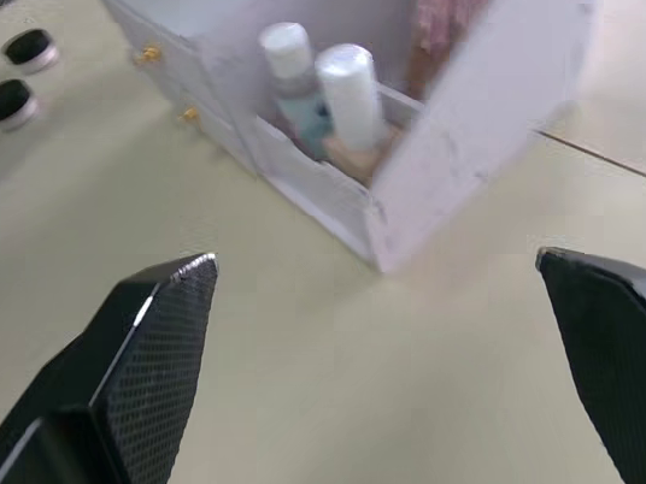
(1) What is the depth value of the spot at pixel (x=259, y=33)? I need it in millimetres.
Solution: 263
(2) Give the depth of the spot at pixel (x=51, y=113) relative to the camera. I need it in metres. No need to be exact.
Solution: 0.47
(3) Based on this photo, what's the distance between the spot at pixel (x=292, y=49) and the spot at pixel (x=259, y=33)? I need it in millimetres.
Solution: 38
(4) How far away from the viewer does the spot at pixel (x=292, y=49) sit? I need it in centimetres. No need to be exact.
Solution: 24
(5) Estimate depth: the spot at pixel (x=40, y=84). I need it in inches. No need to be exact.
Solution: 20
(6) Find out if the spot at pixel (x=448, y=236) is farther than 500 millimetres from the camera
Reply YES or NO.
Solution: NO
